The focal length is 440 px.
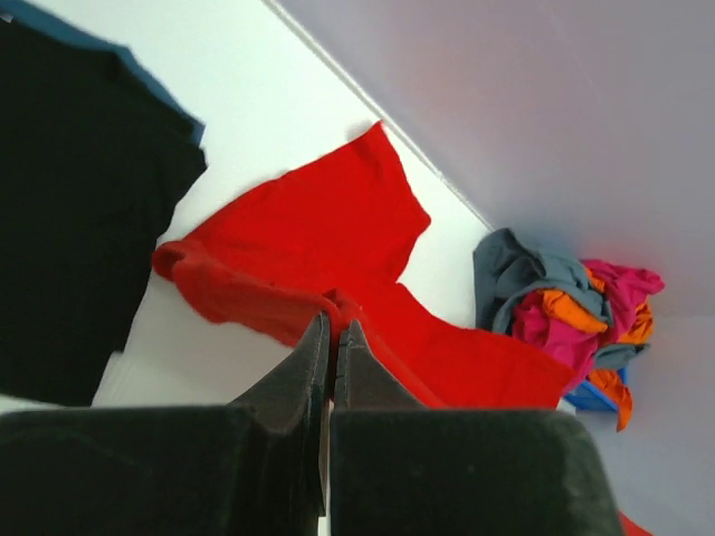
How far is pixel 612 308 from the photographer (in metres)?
0.709

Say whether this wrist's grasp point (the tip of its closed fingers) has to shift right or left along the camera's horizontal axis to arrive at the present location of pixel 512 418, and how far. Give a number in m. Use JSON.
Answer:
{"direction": "right", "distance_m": 0.018}

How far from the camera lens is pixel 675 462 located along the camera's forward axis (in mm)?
760

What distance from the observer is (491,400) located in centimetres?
49.1

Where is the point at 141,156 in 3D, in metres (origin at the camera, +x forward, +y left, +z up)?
(0.332, 0.167, 0.089)

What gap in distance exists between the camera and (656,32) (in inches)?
16.84

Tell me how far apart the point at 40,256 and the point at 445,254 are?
505 millimetres

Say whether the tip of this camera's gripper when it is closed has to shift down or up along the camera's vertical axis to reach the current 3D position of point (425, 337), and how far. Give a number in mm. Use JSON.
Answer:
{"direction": "down", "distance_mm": 58}

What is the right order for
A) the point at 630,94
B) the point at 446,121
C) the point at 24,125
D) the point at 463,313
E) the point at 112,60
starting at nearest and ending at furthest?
the point at 24,125, the point at 112,60, the point at 630,94, the point at 446,121, the point at 463,313

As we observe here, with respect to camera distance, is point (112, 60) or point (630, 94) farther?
point (630, 94)

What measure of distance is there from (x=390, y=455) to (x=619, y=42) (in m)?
0.551

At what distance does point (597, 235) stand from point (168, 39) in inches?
26.46

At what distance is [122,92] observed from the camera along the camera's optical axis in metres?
0.333

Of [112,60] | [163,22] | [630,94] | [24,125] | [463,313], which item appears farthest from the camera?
[463,313]

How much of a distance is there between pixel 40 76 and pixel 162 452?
36.7cm

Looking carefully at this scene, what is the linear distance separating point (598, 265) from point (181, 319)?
0.696 meters

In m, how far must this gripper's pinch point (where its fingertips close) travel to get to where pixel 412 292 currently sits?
0.452

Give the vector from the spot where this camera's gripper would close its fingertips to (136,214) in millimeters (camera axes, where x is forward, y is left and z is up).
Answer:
(176, 161, 62)

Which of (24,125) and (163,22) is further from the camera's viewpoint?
(163,22)

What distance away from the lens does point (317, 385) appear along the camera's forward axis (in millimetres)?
89

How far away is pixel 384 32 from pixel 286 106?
14.7cm

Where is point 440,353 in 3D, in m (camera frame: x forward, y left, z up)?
(0.510, -0.094, -0.093)

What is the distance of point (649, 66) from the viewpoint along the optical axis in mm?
456

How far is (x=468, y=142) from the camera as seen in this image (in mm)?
620

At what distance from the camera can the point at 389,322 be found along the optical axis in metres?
0.485

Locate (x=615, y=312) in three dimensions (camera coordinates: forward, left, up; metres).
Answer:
(0.705, -0.414, -0.063)

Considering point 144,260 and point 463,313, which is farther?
point 463,313
